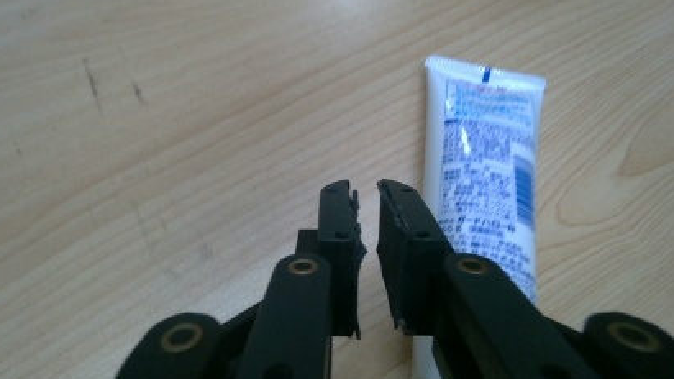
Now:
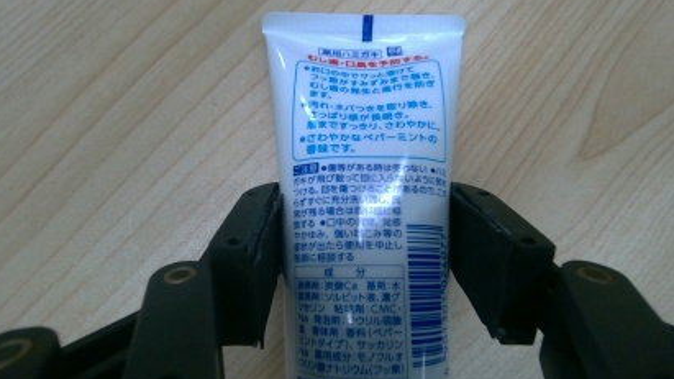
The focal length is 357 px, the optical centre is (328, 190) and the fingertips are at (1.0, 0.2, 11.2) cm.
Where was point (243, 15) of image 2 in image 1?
[410, 59]
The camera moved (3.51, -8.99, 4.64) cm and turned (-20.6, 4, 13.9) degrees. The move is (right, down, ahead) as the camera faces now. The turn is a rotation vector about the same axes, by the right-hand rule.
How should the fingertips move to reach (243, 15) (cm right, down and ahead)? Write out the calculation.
Match in image 1: (410, 59)
Lens distortion: small
With the camera's turn undone = (410, 59) rotated by (20.6, -4, -13.9) degrees = (341, -132)
Disparity in y = -132 - 15 = -147 px
Pixels from centre = -132 - 190 = -322 px
Depth = (focal length · move down - pixels from centre · move ahead) / disparity = (357 · (-8.99) - (-322) · 4.64) / (-147) = (-3209.43 - (-1494.08)) / (-147) = -1715.35 / (-147) = 11.7 cm
Right of the camera = (x - centre x) · depth / focal length = (243 - 328) · 11.7 / 357 = -2.8 cm
Down from the camera = (y - centre y) · depth / focal length = (15 - 190) · 11.7 / 357 = -5.7 cm
Offset = (right, down, depth) - fingertips = (-2.8, -5.7, 11.7) - (1.0, 0.2, 11.2) = (-3.8, -5.9, 0.5) cm
Between the fingers? no
